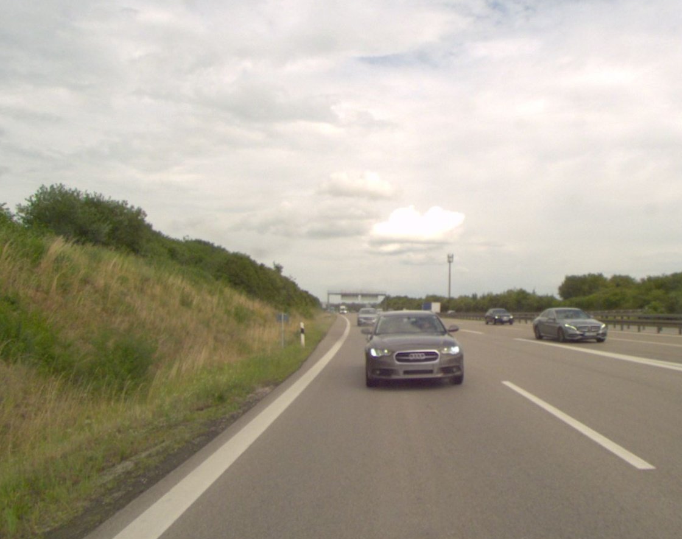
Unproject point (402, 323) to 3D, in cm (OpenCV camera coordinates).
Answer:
(143, 120, 1205)

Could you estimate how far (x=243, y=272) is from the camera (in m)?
51.9

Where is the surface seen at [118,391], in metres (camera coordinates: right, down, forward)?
(-4.47, 2.55, 11.80)

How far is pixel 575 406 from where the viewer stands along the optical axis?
8.36m

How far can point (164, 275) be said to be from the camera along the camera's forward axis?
102 ft

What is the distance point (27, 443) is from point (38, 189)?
132 feet

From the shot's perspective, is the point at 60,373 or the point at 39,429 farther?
the point at 60,373

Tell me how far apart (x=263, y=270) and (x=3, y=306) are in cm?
4552

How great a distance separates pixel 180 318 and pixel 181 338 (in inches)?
105

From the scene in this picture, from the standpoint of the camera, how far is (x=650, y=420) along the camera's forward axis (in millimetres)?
7081

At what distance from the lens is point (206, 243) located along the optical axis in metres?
67.2

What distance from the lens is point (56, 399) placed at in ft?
36.6

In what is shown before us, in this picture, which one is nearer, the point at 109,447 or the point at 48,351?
the point at 109,447

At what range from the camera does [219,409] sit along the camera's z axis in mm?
9712

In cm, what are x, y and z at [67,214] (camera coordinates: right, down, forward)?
(-1901, -373, 4233)

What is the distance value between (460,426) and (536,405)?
2.03 metres

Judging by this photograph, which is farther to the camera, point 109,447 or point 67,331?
point 67,331

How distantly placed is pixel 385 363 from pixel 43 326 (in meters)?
8.59

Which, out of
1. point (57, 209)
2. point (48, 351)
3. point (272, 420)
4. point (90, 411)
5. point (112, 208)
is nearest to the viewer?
point (272, 420)

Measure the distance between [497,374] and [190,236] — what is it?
182 ft

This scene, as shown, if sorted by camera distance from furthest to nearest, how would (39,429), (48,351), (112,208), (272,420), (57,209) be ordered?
(112,208), (57,209), (48,351), (39,429), (272,420)

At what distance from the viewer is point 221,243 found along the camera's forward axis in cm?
7578

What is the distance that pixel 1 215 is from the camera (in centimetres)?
2785
